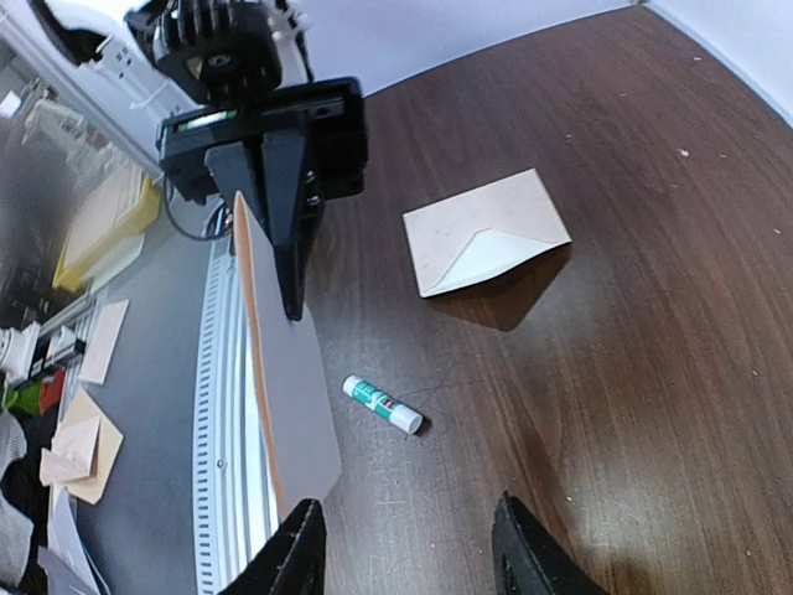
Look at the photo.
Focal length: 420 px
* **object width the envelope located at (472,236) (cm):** 16.1
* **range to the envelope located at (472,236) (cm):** 44.2
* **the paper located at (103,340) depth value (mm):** 652
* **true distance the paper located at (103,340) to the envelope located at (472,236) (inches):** 27.1
